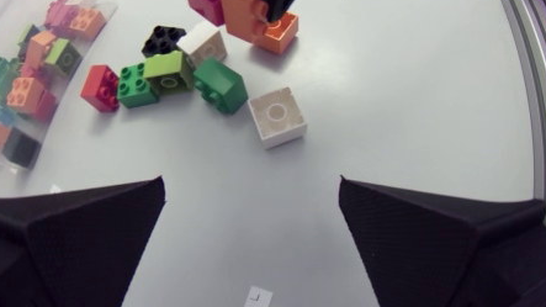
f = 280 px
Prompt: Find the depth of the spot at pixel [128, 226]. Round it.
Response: In this image, the depth of the spot at pixel [128, 226] is roughly 0.08m.

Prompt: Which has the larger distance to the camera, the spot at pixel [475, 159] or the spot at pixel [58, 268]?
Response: Ranking the spot at pixel [475, 159] and the spot at pixel [58, 268] by depth, the farther comes out as the spot at pixel [475, 159].

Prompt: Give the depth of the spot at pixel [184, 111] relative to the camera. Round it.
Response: From the viewpoint of this photo, the spot at pixel [184, 111] is 0.21m away.

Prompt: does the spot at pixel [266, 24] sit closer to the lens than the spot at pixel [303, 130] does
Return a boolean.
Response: true

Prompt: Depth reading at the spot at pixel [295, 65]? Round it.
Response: The spot at pixel [295, 65] is at a depth of 0.22m.

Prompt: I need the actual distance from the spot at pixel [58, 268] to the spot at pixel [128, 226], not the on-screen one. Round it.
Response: The 3D distance between the spot at pixel [58, 268] and the spot at pixel [128, 226] comes to 0.03m.

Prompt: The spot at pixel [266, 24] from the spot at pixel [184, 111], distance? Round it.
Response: A straight line from the spot at pixel [266, 24] to the spot at pixel [184, 111] would be 0.10m long.

